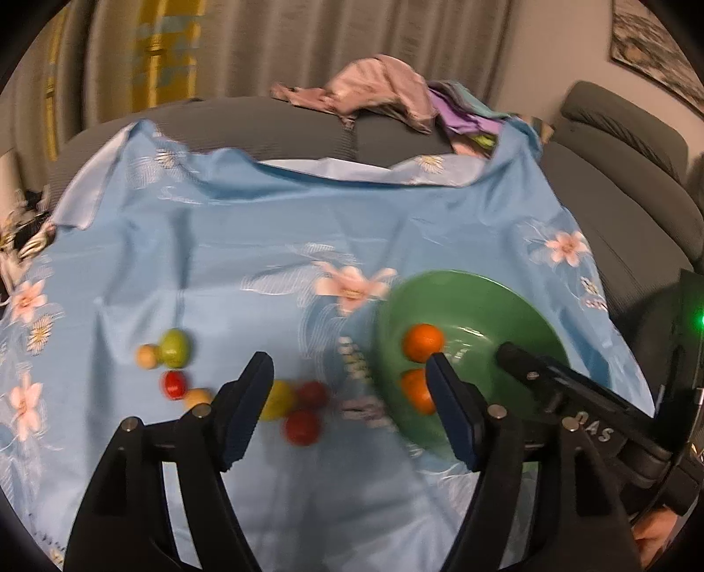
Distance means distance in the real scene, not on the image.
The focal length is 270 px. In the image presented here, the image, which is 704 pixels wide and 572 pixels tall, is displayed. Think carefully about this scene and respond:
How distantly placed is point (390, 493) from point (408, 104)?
2.152 ft

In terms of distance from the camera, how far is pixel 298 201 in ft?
1.651

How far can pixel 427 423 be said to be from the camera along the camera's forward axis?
0.160 m

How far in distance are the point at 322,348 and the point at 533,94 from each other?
4.765ft

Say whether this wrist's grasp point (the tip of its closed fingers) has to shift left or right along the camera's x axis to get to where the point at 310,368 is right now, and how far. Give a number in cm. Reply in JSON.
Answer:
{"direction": "left", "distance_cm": 4.1}

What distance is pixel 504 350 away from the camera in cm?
15.6

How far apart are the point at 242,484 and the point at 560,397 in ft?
0.727

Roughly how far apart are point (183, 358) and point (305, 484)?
0.159 meters

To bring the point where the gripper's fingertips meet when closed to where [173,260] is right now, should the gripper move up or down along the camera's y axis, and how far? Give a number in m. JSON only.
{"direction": "up", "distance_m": 0.068}

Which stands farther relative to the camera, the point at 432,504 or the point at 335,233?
the point at 335,233

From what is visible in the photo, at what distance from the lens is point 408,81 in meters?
0.458

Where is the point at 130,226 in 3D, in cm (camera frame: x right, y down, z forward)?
(-39.4, -10.8, 34.7)

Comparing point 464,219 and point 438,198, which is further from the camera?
point 464,219

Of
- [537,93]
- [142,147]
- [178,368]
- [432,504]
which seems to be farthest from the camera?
[537,93]

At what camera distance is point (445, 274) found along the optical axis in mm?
282

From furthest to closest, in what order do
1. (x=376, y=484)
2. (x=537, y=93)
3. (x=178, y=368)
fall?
(x=537, y=93)
(x=178, y=368)
(x=376, y=484)

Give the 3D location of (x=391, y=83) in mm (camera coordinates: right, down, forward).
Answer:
(88, -463, 477)

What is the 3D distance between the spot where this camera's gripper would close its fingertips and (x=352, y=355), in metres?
0.110

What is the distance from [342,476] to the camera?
0.176 metres

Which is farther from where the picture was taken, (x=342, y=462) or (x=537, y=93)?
(x=537, y=93)

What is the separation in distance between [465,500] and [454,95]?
2.455 feet

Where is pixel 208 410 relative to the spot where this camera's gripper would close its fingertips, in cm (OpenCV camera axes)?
(-4.6, 0.5, -5.9)

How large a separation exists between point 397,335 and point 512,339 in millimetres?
145

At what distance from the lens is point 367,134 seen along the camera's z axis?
53.7cm

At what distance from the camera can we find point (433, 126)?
22.93 inches

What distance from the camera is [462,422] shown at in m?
0.069

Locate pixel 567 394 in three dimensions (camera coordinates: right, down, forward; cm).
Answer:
(9.8, 4.8, 8.6)
